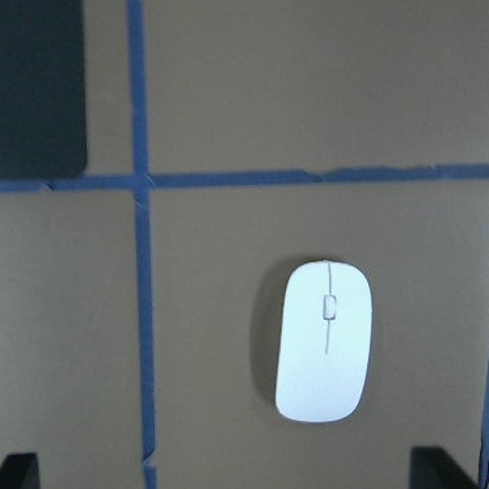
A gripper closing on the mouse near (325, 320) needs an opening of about 2.3 inches.
